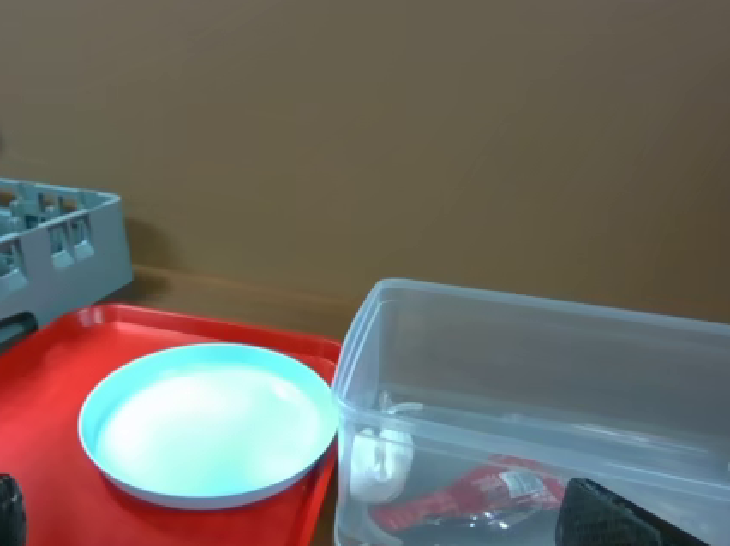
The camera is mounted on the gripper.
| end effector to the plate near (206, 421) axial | 10.5 inches |
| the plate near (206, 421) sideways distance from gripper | Left: 2.6 inches |
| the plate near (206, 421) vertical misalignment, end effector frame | Down: 7.2 inches |
